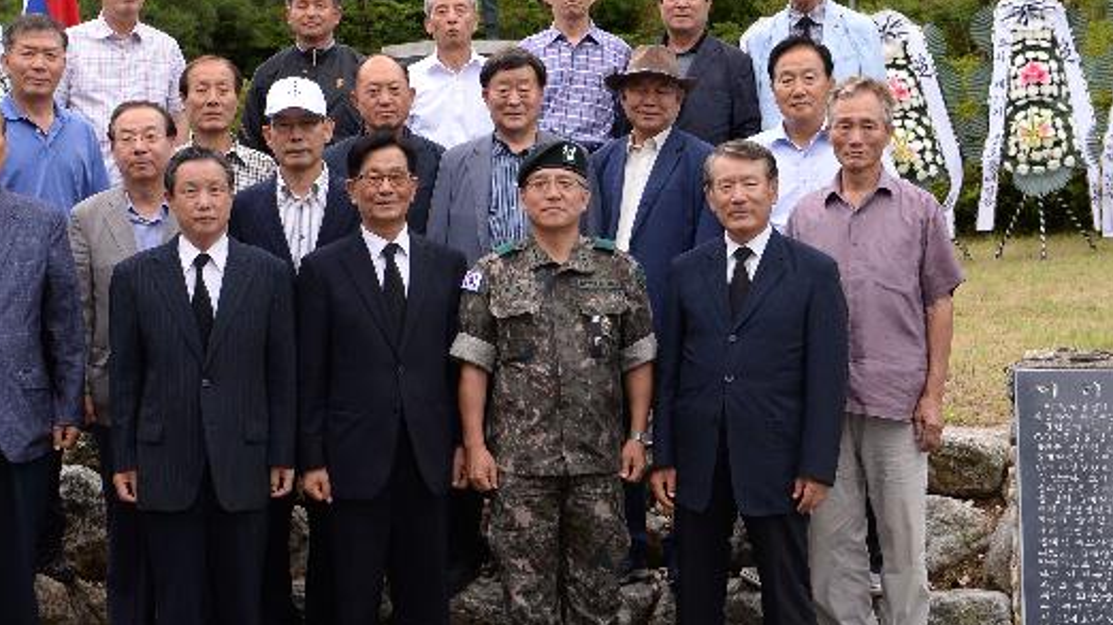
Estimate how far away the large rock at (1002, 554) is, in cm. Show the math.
Endpoints: (1010, 504), (1003, 591)
Actual span ≈ 29.8 cm
Apparent span = √((1010 − 1003)² + (591 − 504)²) = 87 px
Focal length ≈ 1600 px
Depth = focal length × actual span / apparent span = 1600 × 29.8 / 87 = 548.0 cm
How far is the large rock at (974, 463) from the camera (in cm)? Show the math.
Endpoints: (928, 462), (1011, 462)
Actual span ≈ 30.1 cm
Apparent span = 1011 − 928 = 83 px
Depth = focal length × actual span / apparent span = 1600 × 30.1 / 83 = 580.2 cm
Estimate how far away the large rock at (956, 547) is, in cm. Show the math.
Endpoints: (946, 496), (946, 587)
Actual span ≈ 31.7 cm
Apparent span = 587 − 496 = 91 px
Depth = focal length × actual span / apparent span = 1600 × 31.7 / 91 = 557.4 cm
